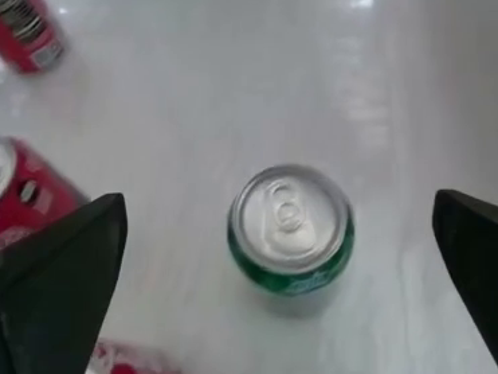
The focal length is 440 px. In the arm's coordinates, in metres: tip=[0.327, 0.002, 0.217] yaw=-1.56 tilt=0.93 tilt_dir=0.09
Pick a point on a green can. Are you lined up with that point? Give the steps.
Green can: pixel (290, 228)
Where the gripper would land if lowered straight down: (292, 347)
Offset right in the picture ~ 0.003 m
Offset up in the picture ~ 0.035 m
Picture right, in the arm's axes = (cos(yaw), sin(yaw)) = (cos(-1.56), sin(-1.56)) = (0.011, -1.000)
Picture up, in the arm's axes = (-sin(yaw), cos(yaw)) = (1.000, 0.011)
Move = offset right * picture right + offset up * picture up = 0.003 * (0.011, -1.000) + 0.035 * (1.000, 0.011) = (0.035, -0.003) m
New position = tip + move = (0.327, 0.002) + (0.035, -0.003) = (0.362, -0.001) m
Distance to move = sqrt(0.035**2 + (-0.003)**2) = 0.035 m
Lined up (within 0.02 m)? 0.035 >= 0.02, so no
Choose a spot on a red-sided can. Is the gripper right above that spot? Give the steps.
Red-sided can: pixel (126, 366)
Where the gripper would land if lowered straight down: (292, 347)
Offset right in the picture ~ -0.073 m
Offset up in the picture ~ -0.022 m
Picture right, in the arm's axes = (cos(yaw), sin(yaw)) = (cos(-1.56), sin(-1.56)) = (0.011, -1.000)
Picture up, in the arm's axes = (-sin(yaw), cos(yaw)) = (1.000, 0.011)
Move = offset right * picture right + offset up * picture up = -0.073 * (0.011, -1.000) + (-0.022) * (1.000, 0.011) = (-0.023, 0.073) m
New position = tip + move = (0.327, 0.002) + (-0.023, 0.073) = (0.304, 0.075) m
Distance to move = sqrt((-0.023)**2 + 0.073**2) = 0.077 m
Lined up (within 0.02 m)? 0.077 >= 0.02, so no
